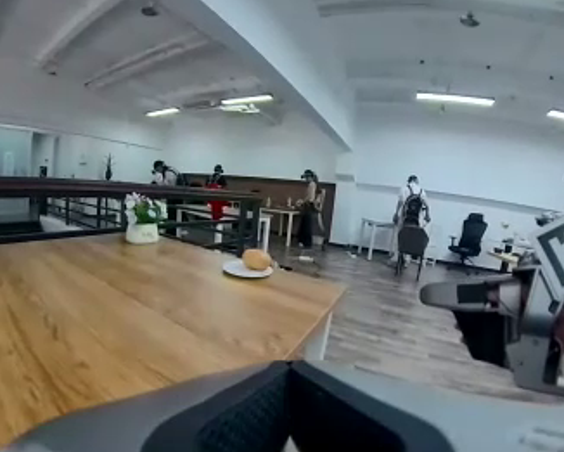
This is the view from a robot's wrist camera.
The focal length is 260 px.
> the depth at the surface at (428,132)? Use meters. Just the number.
4.48
> For this image, is the camera closer to the surface at (196,127) or not, when compared with the surface at (473,345)?
No
> Pick the nearer of the surface at (424,277) and the surface at (431,139).
surface at (424,277)
> is the surface at (172,149) more distant from the lens than the surface at (419,343)
Yes
